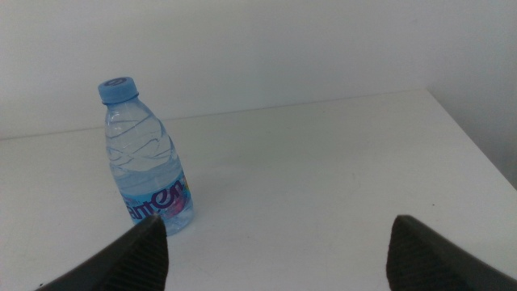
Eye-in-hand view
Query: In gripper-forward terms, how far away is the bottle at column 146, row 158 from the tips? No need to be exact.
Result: 0.21 metres.
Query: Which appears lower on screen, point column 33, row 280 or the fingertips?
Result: Point column 33, row 280.
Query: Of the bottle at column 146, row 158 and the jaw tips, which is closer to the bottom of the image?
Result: The jaw tips.
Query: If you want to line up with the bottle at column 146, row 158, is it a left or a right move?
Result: Left.
